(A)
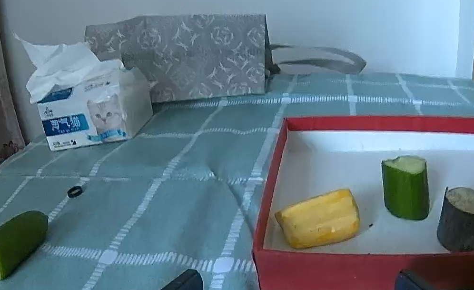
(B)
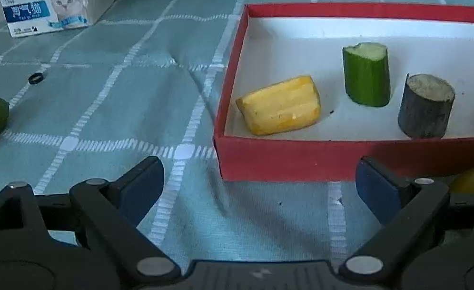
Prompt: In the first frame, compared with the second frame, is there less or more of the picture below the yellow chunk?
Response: less

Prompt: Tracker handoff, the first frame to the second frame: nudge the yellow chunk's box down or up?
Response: up

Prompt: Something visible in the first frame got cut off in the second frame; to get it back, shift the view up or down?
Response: up

